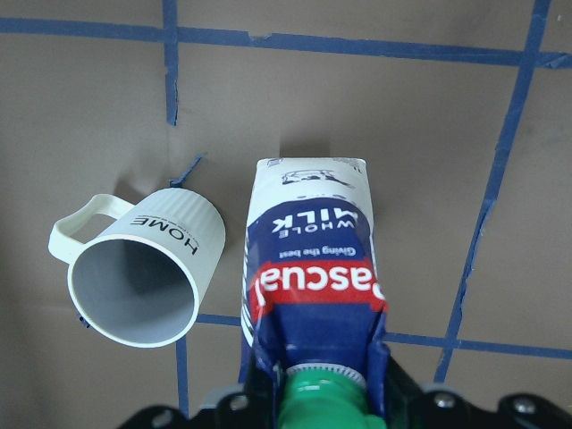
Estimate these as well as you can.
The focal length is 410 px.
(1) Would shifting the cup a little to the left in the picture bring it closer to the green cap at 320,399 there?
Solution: No
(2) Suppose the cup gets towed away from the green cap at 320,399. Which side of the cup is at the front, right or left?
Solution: Left
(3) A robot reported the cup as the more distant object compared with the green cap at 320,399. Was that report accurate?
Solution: Yes
